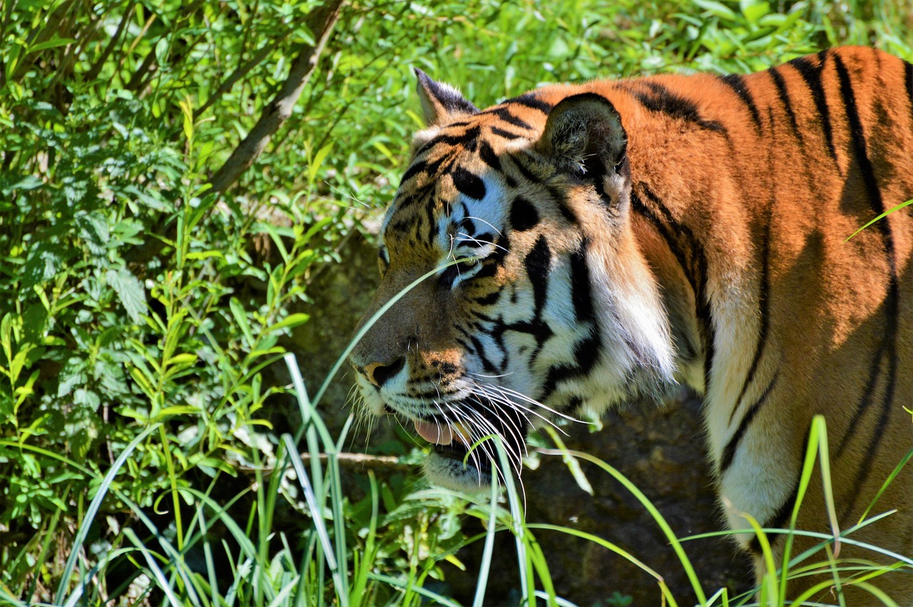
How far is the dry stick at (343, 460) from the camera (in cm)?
1133.8
